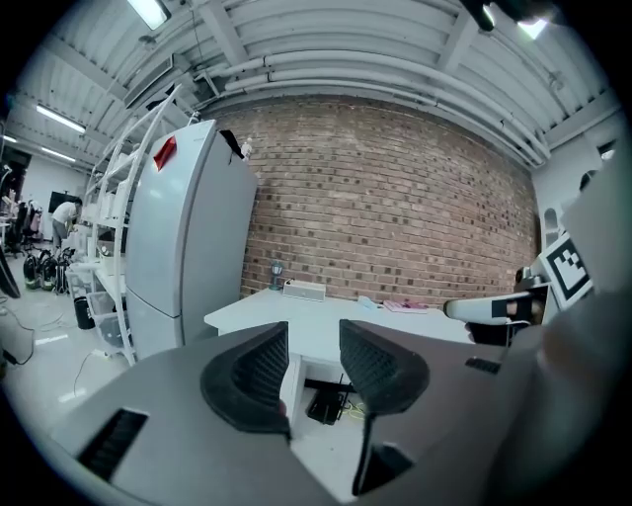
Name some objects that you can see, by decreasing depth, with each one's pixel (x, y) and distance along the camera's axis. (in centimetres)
- white box: [292, 288], 85.0 cm
- pink notebook: [412, 307], 78.0 cm

